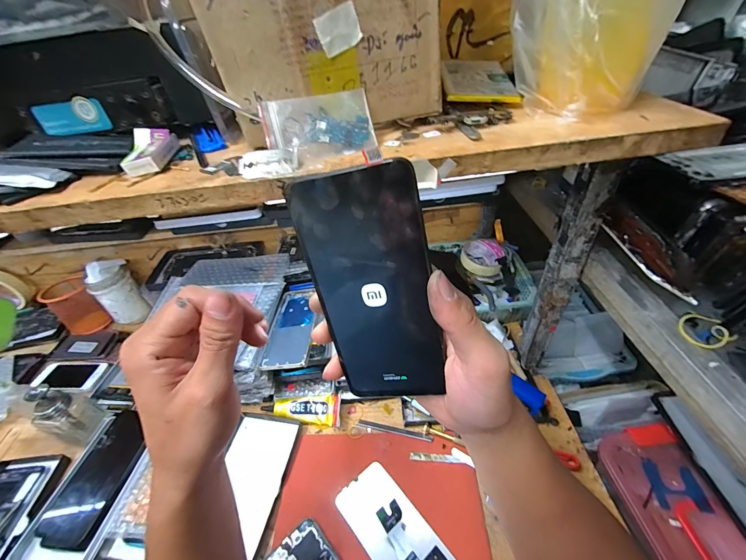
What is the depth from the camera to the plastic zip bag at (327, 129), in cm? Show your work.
Opposite edges: (265, 140), (372, 125)
Actual size across the line of sight ~ 8.3 cm
Size in pixels = sqrt((372 - 265)**2 + (140 - 125)**2) = 108 px
Focal length ~ 330 px
Distance from the camera = focal length * actual size / size in pixels = 330 * 8.3 / 108 = 25.4 cm
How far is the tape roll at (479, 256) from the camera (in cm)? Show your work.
Opposite edges: (460, 256), (504, 256)
Actual size across the line of sight ~ 8.9 cm
Size in pixels = 504 - 460 = 44 px
Distance from the camera = focal length * actual size / size in pixels = 330 * 8.9 / 44 = 66.8 cm
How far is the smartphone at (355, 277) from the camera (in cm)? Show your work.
Opposite edges: (350, 168), (390, 397)
Actual size across the line of sight ~ 14.4 cm
Size in pixels = sqrt((390 - 350)**2 + (397 - 168)**2) = 232 px
Distance from the camera = focal length * actual size / size in pixels = 330 * 14.4 / 232 = 20.5 cm
